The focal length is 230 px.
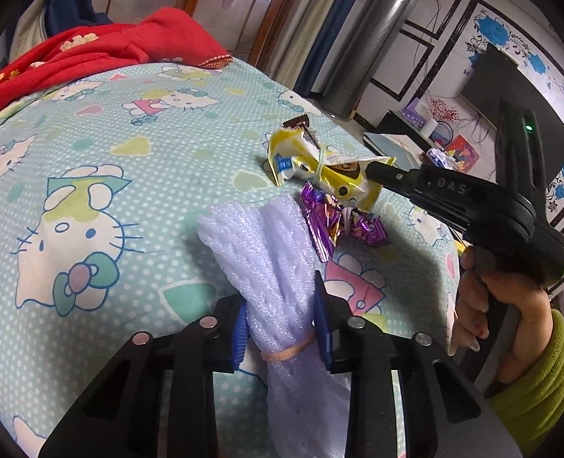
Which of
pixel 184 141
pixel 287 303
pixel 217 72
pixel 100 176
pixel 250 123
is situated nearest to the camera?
pixel 287 303

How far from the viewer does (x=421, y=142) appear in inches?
60.46

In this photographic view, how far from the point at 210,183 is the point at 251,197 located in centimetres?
3.3

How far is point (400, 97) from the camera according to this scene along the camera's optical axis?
1852 mm

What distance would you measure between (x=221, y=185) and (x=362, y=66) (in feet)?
7.64

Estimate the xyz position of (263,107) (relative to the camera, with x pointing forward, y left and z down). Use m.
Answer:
(0.290, 0.026, -0.175)

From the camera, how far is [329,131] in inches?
12.37

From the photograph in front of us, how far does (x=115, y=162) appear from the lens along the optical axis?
13.5 centimetres

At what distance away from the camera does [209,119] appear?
22.1cm

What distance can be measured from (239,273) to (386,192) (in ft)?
0.80

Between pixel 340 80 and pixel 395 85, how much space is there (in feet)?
2.01

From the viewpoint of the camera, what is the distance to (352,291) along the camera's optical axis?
5.72 inches

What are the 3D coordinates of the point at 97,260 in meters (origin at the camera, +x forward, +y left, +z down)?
(0.092, 0.100, 0.018)

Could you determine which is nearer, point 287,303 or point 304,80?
point 287,303

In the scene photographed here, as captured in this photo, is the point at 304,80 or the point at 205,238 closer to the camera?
the point at 205,238

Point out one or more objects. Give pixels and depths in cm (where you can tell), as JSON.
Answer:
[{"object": "crumpled purple foil wrapper", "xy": [331, 221], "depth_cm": 16.3}, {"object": "orange rubber band", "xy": [287, 354]}, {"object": "yellow snack packet", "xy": [316, 166], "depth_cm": 18.4}, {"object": "teal cartoon-cat bedsheet", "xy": [97, 170], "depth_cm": 12.3}]

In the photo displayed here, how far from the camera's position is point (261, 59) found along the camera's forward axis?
1638 millimetres

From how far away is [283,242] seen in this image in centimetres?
10.6
